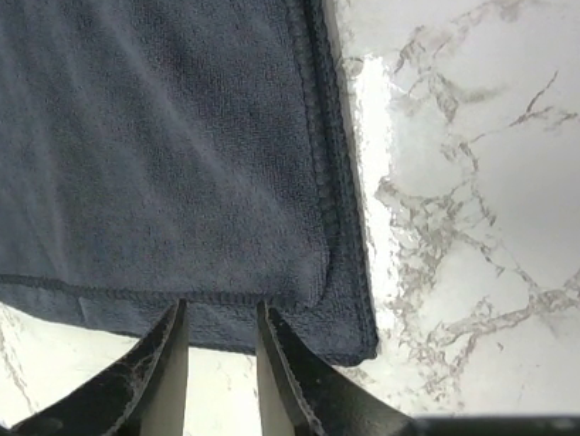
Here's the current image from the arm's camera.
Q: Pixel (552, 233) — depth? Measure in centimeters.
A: Somewhere near 16.6 centimetres.
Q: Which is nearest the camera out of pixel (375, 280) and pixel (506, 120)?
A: Pixel (506, 120) sits closer.
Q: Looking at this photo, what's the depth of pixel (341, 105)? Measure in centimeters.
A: Estimated at 18.7 centimetres.
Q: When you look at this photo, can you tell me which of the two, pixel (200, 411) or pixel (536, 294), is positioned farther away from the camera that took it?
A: It's pixel (200, 411).
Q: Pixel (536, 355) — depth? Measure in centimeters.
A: Somewhere near 17.8 centimetres.
